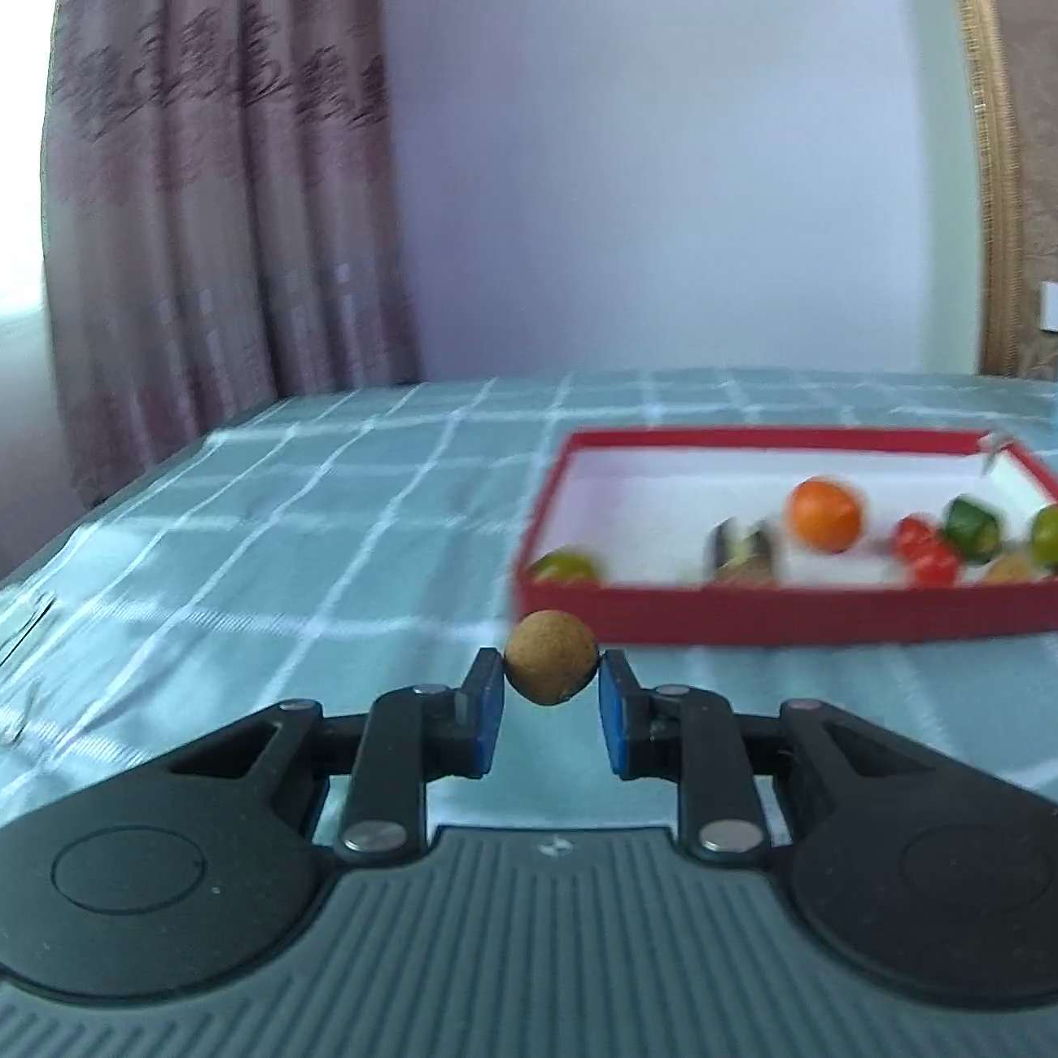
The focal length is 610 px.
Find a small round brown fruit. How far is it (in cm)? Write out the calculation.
Pixel: (551, 655)
Edge pixels: (516, 690), (583, 623)
Size in pixels = √((583 - 516)² + (690 - 623)²) = 95 px
Real size ≈ 2.4 cm
Depth = focal length · real size / size in pixels = 610 · 2.4 / 95 = 15.4 cm
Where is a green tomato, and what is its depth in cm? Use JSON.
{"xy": [1057, 541], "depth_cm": 24.5}
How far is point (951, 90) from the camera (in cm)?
73.6
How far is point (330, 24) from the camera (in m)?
0.901
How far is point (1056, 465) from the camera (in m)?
0.386
